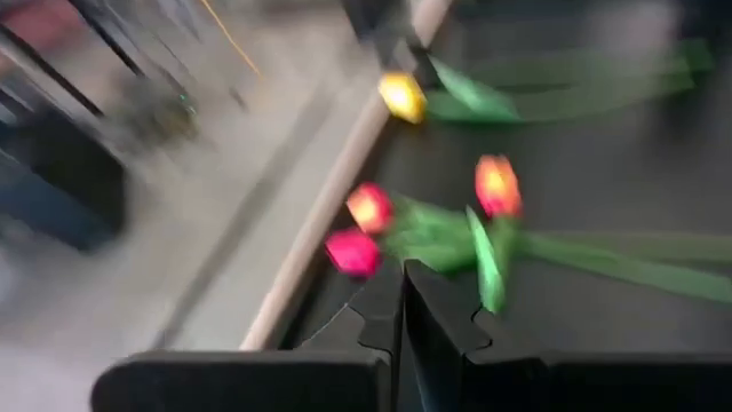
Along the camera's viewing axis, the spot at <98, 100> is 111.7 in out.
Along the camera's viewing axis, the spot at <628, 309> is 10.9 in out.
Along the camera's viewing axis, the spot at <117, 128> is 103.6 in out.
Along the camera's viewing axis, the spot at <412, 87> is 18.2 in out.
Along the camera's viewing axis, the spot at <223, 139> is 85.5 in out.
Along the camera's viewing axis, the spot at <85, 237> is 73.0 in out.
